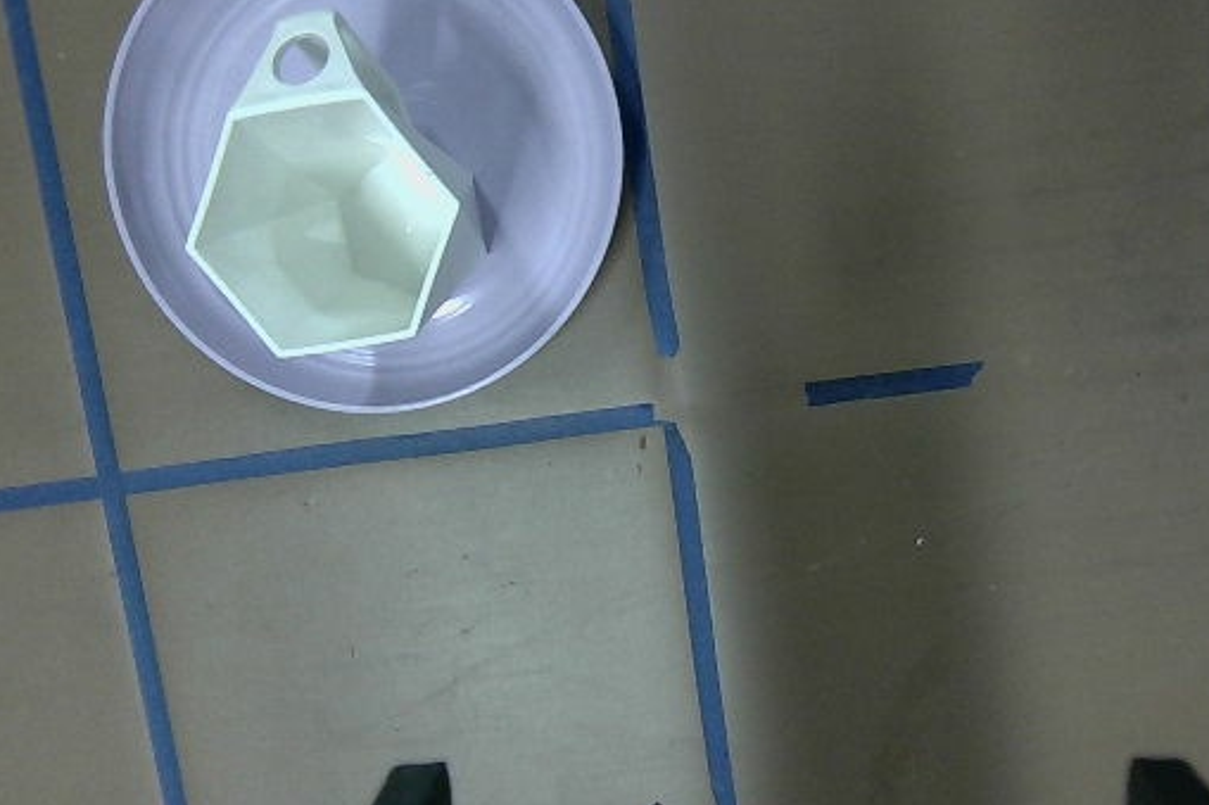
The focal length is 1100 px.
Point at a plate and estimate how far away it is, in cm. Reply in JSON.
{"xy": [490, 51], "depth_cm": 43.8}
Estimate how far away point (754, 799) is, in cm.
48.4
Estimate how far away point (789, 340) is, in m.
0.46
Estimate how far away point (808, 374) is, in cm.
45.9
